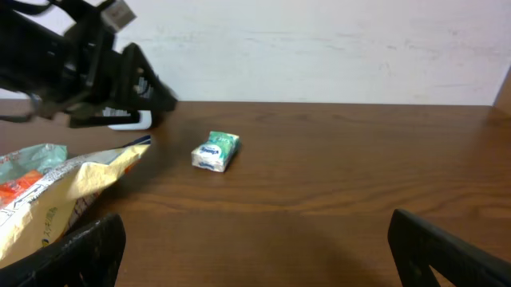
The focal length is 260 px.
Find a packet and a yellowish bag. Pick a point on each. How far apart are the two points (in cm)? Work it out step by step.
Packet: at (215, 150), depth ≈ 36.9 cm
Yellowish bag: at (72, 187), depth ≈ 25.8 cm
Offset in the image plane ≈ 13.3 cm
Depth offset = 36.9 - 25.8 = 11.1 cm
Total distance = √(offset in the image plane² + depth offset²) = √(13.3² + 11.1²) = 17.3 cm
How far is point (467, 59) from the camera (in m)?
0.536
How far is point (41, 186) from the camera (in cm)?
22.8
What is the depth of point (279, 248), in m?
0.271
